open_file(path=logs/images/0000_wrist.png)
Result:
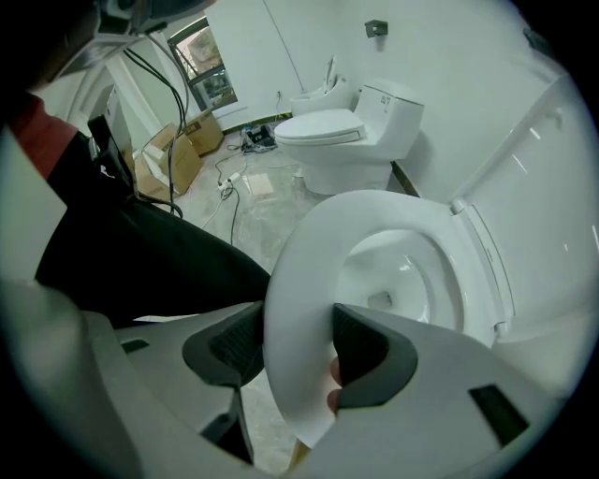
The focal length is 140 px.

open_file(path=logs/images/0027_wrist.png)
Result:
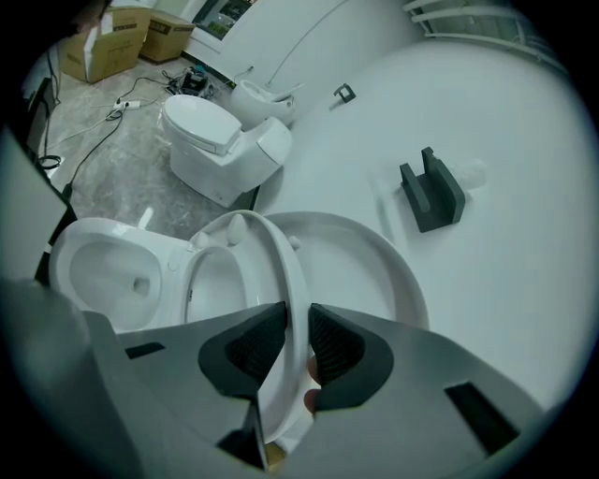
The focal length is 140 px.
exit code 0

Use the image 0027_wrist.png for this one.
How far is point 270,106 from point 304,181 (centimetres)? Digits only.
109.5
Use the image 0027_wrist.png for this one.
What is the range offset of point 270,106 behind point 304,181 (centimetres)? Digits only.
36.5
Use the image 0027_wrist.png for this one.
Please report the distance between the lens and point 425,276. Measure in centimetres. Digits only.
23.0
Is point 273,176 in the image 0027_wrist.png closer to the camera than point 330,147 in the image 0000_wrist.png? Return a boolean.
false
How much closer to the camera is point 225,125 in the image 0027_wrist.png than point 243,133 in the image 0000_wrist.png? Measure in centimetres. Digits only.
80.3
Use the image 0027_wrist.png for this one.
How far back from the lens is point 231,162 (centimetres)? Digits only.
60.3
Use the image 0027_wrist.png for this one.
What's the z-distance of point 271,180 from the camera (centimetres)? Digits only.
107.0
